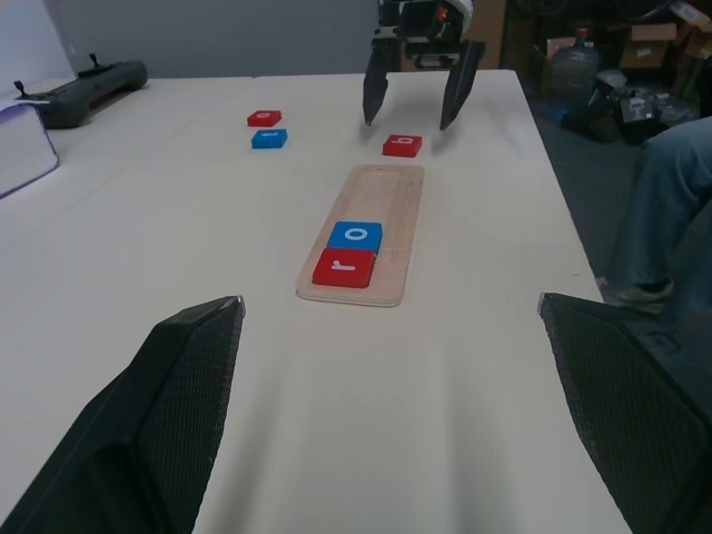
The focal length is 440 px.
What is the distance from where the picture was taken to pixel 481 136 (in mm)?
437

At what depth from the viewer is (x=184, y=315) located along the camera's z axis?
8.4cm

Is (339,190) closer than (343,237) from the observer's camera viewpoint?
No

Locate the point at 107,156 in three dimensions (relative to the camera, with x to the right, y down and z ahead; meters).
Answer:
(-0.273, -0.126, 0.471)

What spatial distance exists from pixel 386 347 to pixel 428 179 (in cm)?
19.3

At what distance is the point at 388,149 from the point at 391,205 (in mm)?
107

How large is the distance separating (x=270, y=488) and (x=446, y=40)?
14.86 inches

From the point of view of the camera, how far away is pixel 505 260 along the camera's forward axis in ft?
0.88

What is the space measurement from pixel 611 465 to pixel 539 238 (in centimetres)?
23.1

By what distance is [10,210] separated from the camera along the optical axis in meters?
0.38

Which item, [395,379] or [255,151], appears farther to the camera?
[255,151]

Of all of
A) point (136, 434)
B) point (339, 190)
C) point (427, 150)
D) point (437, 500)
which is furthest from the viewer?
point (427, 150)

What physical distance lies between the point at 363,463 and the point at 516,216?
21.4 cm

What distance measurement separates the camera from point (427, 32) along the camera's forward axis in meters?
0.38

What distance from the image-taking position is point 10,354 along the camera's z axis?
23.3 cm

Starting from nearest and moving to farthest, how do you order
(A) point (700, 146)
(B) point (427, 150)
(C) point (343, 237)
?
(C) point (343, 237) → (B) point (427, 150) → (A) point (700, 146)

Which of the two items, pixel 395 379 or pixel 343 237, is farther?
pixel 343 237

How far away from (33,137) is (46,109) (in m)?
0.16

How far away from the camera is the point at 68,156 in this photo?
48.0 centimetres

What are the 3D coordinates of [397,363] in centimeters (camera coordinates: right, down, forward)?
(1.9, 4.4, 20.9)

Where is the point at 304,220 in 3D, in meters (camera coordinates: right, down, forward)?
(-0.039, -0.038, 0.325)

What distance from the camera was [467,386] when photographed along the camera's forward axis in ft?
0.64

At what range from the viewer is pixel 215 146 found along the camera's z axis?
0.47 m
